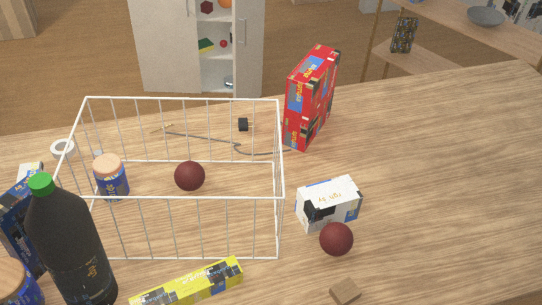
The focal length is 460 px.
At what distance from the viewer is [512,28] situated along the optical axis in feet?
6.219

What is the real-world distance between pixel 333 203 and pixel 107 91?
181.6cm

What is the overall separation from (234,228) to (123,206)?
0.241 m

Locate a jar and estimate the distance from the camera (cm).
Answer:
(110, 176), 92.2 cm

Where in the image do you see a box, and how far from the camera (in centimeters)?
(309, 96), 99.2 centimeters

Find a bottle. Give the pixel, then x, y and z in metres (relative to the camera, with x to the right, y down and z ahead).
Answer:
[69, 244], at (-0.285, 0.131, 0.655)

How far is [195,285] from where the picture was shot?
0.813 meters

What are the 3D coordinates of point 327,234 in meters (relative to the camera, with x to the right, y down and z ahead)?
(0.108, 0.155, 0.877)

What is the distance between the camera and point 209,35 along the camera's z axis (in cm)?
239.1

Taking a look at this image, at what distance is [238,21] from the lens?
1847 millimetres

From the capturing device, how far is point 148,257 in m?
0.892

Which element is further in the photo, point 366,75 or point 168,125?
point 366,75

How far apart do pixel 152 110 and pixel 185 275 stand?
1.601 metres

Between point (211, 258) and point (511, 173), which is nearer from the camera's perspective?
point (211, 258)

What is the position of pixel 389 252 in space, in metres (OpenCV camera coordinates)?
(0.237, 0.199, 0.925)

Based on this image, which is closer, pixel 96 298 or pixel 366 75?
pixel 96 298

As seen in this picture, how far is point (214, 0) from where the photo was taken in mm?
2253

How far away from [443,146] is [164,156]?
0.679m

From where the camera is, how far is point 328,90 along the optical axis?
1.100m

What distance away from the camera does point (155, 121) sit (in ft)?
3.817
